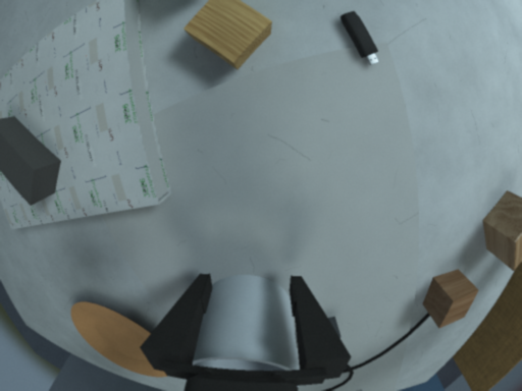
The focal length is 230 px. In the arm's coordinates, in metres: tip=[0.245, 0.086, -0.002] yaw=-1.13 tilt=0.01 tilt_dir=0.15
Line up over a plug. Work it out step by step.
Plug: pixel (360, 37)
Going straight down, the gripper lands at: (251, 266)
Error right in the image ~ 0.074 m
Error up in the image ~ 0.181 m
Image right, in the arm's axes = (cos(yaw), sin(yaw)) = (cos(-1.13), sin(-1.13)) = (0.427, -0.904)
Image up, in the arm's axes = (-sin(yaw), cos(yaw)) = (0.904, 0.427)
Move = error right * image right + error up * image up = 0.074 * (0.427, -0.904) + 0.181 * (0.904, 0.427) = (0.195, 0.010) m
Goal = tip + move = (0.245, 0.086) + (0.195, 0.010) = (0.440, 0.096) m
Length of the move = sqrt(0.195**2 + 0.010**2) = 0.195 m
Already lined up (within 0.02 m)? 0.195 >= 0.02, so no
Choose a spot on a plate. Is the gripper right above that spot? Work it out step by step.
Plate: pixel (113, 337)
Going straight down, the gripper lands at: (251, 266)
Error right in the image ~ -0.199 m
Error up in the image ~ -0.150 m
Image right, in the arm's axes = (cos(yaw), sin(yaw)) = (cos(-1.13), sin(-1.13)) = (0.427, -0.904)
Image up, in the arm's axes = (-sin(yaw), cos(yaw)) = (0.904, 0.427)
Move = error right * image right + error up * image up = -0.199 * (0.427, -0.904) + (-0.150) * (0.904, 0.427) = (-0.221, 0.116) m
Goal = tip + move = (0.245, 0.086) + (-0.221, 0.116) = (0.024, 0.202) m
Length of the move = sqrt((-0.221)**2 + 0.116**2) = 0.250 m
Lined up (within 0.02 m)? 0.250 >= 0.02, so no
